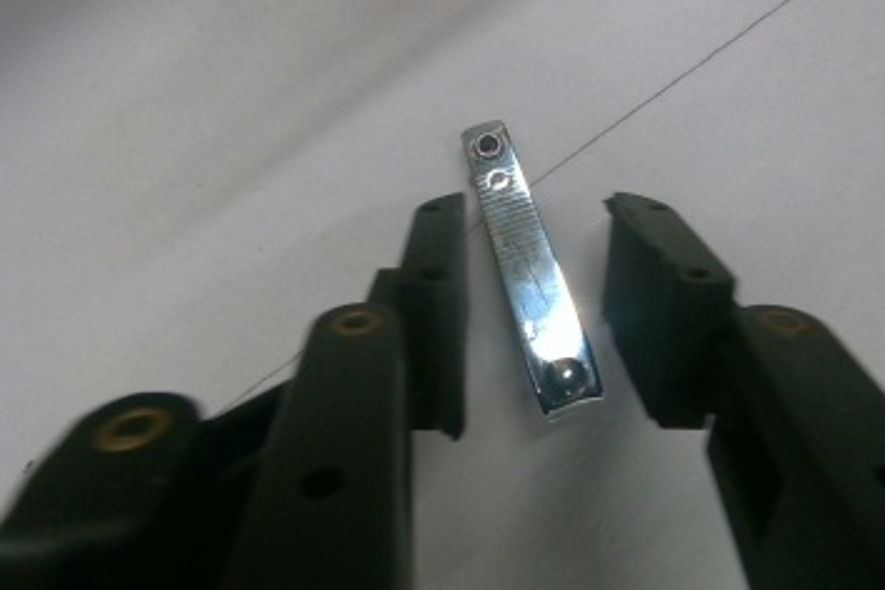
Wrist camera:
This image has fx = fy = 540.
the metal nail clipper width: 1.0 centimetres
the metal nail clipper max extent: 5.8 centimetres
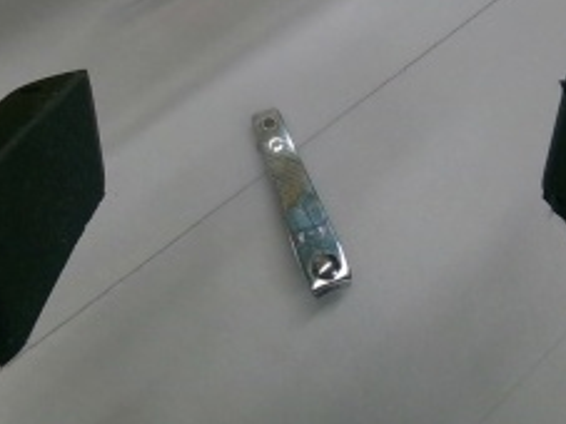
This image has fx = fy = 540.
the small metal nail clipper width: 1.2 centimetres
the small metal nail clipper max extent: 5.7 centimetres
